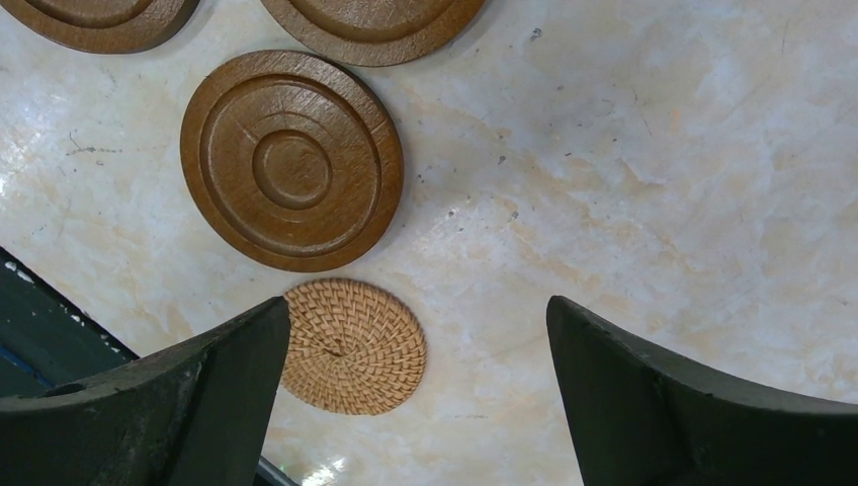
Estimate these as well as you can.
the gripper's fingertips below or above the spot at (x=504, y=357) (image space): above
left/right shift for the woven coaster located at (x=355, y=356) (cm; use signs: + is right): -4.0
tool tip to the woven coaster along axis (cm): 3.8
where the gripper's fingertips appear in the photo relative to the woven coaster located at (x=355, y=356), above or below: above
